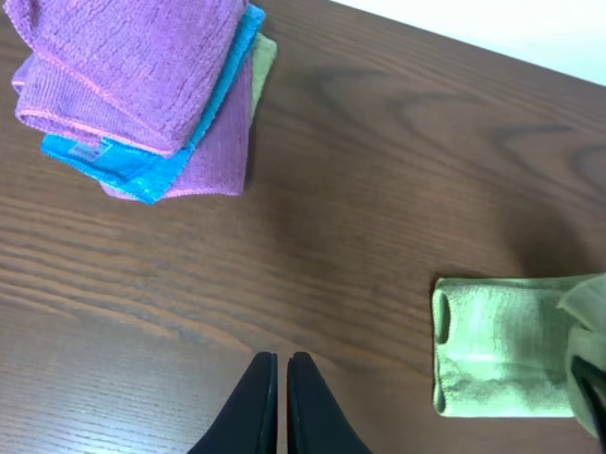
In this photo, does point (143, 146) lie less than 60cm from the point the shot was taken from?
yes
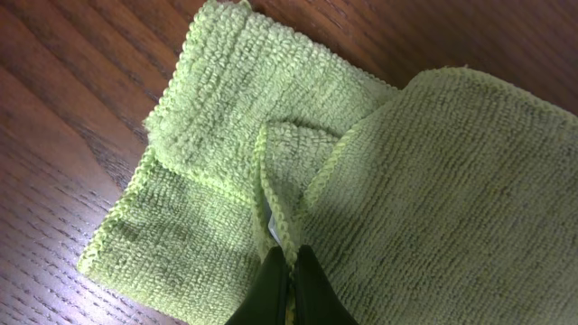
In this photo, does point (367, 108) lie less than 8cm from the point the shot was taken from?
no
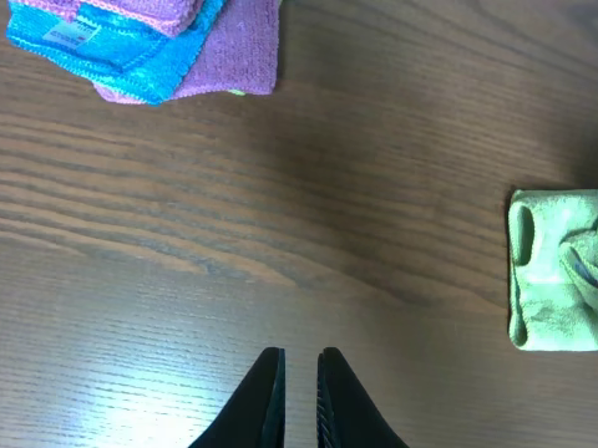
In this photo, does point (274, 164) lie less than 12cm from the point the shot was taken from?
no
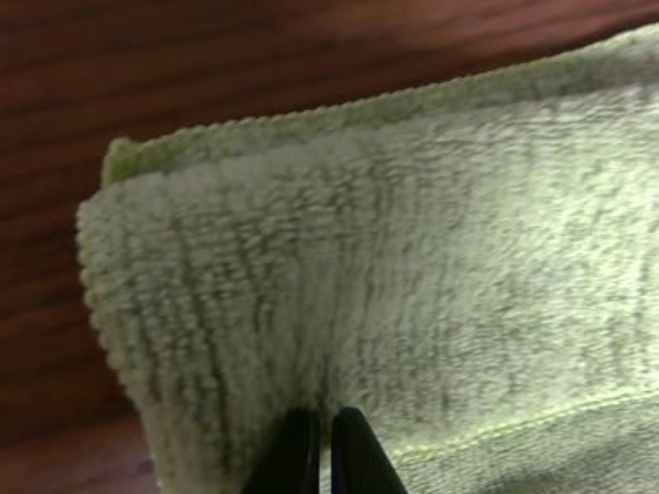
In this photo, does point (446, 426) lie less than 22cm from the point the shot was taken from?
yes
